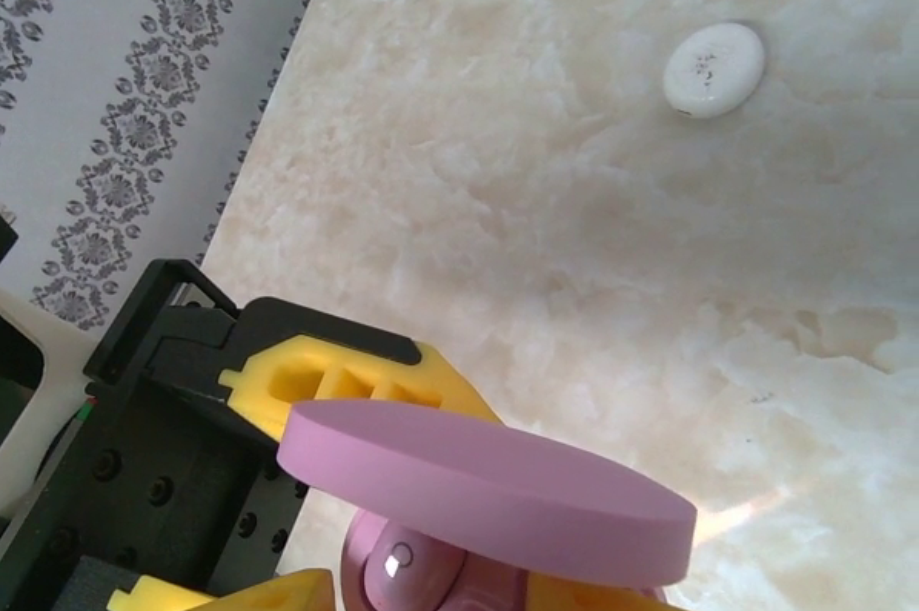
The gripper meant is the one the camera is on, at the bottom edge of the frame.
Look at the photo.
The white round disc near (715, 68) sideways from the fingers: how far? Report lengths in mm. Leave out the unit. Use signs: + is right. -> 150
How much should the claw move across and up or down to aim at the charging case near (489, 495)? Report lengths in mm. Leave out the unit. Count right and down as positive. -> 6, -32
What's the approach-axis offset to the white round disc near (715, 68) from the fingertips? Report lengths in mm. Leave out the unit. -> 280
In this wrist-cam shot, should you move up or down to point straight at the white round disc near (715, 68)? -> up
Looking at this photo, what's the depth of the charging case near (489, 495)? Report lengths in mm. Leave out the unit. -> 65
